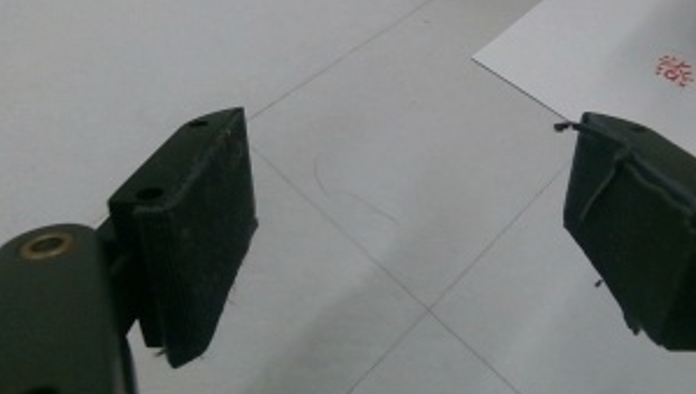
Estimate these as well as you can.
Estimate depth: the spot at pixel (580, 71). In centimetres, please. 19.5 cm.
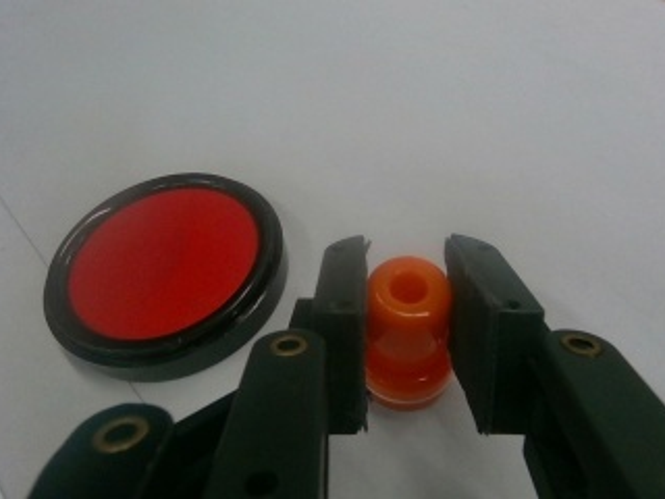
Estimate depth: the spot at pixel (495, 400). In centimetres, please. 7.2 cm.
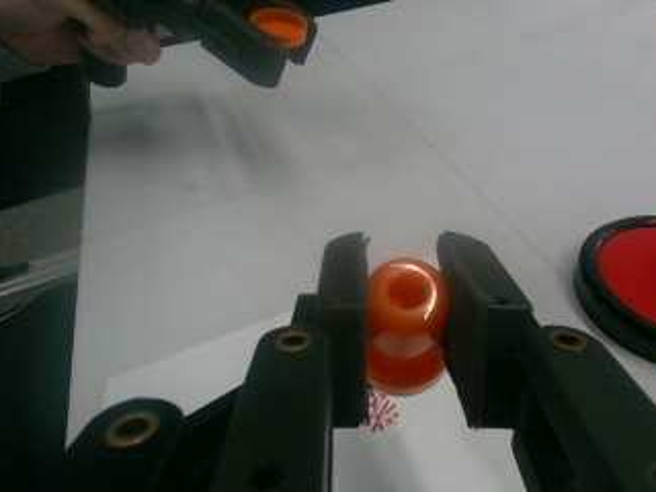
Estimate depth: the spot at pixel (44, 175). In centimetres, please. 118.2 cm.
